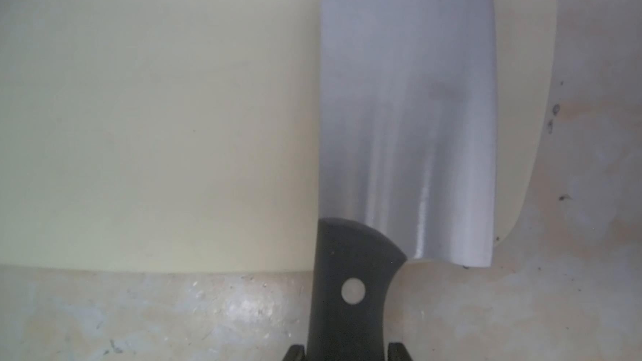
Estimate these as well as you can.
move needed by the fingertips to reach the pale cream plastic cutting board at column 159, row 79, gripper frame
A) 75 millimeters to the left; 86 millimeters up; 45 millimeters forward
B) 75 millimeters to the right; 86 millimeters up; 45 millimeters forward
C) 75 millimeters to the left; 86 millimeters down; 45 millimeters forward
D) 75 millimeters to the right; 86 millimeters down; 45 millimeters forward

A

